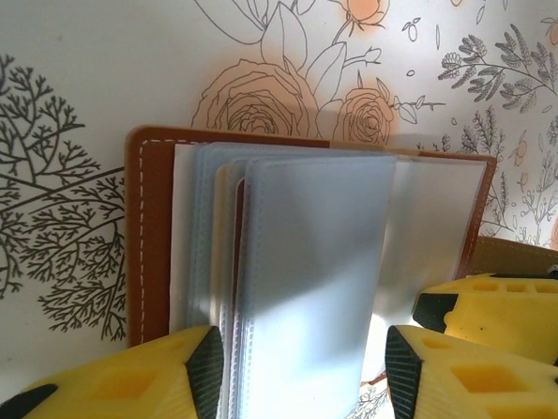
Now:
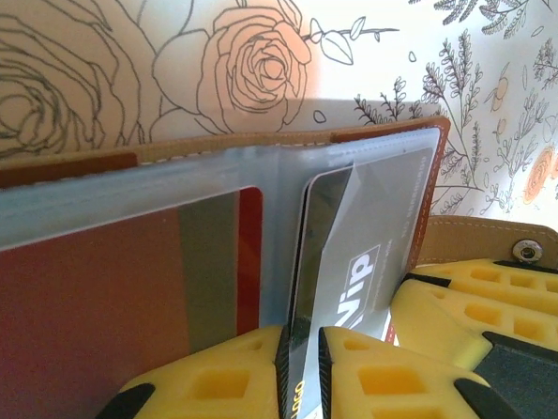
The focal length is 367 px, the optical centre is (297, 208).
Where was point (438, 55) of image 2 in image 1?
[472, 122]
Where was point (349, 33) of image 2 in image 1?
[415, 104]
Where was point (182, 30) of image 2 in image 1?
[332, 99]
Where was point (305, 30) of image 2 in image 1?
[391, 102]
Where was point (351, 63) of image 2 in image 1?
[415, 122]
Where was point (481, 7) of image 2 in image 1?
[501, 92]
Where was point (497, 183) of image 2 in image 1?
[525, 227]
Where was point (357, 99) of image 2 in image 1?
[418, 146]
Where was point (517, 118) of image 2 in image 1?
[537, 174]
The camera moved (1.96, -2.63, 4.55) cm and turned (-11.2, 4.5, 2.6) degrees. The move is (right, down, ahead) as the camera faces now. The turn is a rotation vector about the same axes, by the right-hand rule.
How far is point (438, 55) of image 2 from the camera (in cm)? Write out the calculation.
Same point in image 1: (472, 122)
Lens distortion: small
Corrected for the turn = (472, 122) rotated by (11.2, -4.5, -2.6) degrees = (443, 38)
Parallax in y = 38 − 55 = -17 px
Pixels from centre = 38 − 208 = -170 px
Depth = (focal length × move down − pixels from centre × move ahead) / parallax = (367 × (-2.63) − (-170) × 4.55) / (-17) = (-965.21 − (-773.5)) / (-17) = -191.71 / (-17) = 11.3 cm
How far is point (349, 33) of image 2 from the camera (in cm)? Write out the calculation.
Same point in image 1: (415, 104)
Lens distortion: small
Corrected for the turn = (415, 104) rotated by (11.2, -4.5, -2.6) degrees = (385, 19)
Parallax in x = 385 − 349 = 36 px
Pixels from centre = 385 − 297 = 88 px
Depth = (focal length × move right − pixels from centre × move ahead) / parallax = (367 × 1.96 − 88 × 4.55) / 36 = (719.32 − 400.4) / 36 = 318.92 / 36 = 8.9 cm
